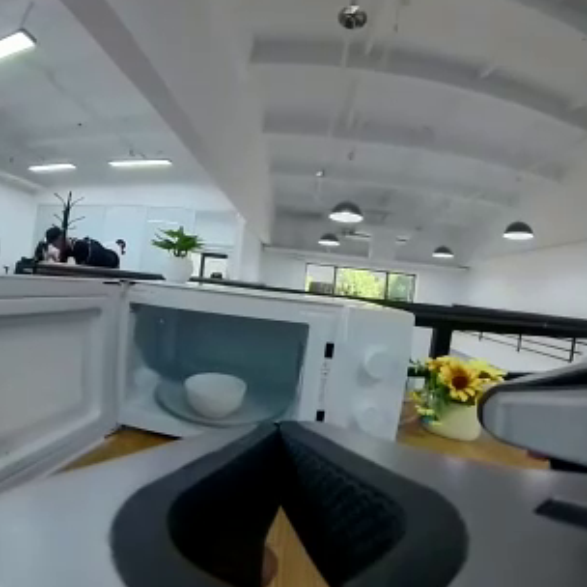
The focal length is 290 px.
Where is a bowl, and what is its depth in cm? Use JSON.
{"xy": [213, 394], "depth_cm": 44.0}
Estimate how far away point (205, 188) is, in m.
4.92
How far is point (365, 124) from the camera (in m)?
3.94
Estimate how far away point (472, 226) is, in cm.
576.0
